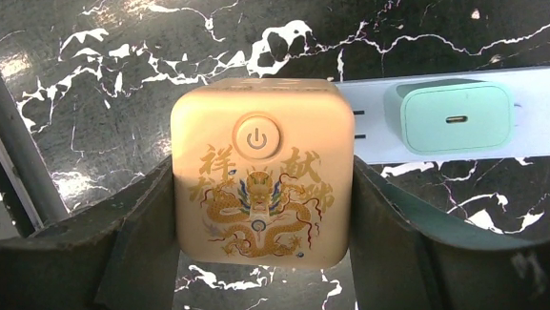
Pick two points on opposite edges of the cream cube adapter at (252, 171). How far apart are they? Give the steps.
Physical size ≈ 5.5 cm
Edges: (172, 170), (350, 174)
Size in the image = √((350 - 172)² + (174 - 170)²) = 178 px
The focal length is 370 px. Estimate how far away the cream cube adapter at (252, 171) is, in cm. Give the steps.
Distance from the camera = focal length × physical size / size in the image = 370 × 5.5 / 178 = 11.4 cm
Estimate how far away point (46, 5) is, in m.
0.236
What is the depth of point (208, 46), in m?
0.226
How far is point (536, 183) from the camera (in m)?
0.214
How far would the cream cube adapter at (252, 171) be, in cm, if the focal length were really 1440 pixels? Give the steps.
Distance from the camera = focal length × physical size / size in the image = 1440 × 5.5 / 178 = 44.5 cm
